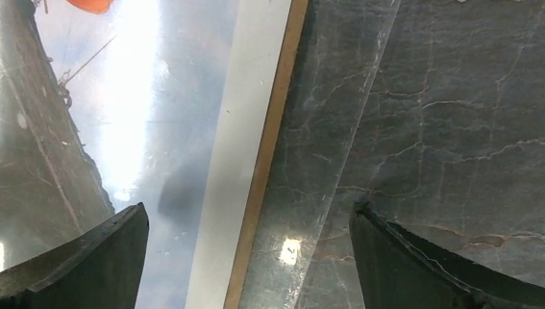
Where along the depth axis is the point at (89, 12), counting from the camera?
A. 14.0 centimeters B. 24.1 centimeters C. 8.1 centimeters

A. 14.0 centimeters

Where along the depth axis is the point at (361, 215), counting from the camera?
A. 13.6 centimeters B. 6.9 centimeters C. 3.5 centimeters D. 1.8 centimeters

A. 13.6 centimeters

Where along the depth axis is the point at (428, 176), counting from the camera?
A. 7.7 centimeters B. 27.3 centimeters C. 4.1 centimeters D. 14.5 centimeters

D. 14.5 centimeters

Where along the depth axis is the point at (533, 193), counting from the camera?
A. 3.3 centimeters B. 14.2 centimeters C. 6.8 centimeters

B. 14.2 centimeters

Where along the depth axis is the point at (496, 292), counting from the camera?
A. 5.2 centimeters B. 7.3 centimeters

B. 7.3 centimeters

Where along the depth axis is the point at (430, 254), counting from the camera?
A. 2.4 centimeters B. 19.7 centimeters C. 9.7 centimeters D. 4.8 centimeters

C. 9.7 centimeters

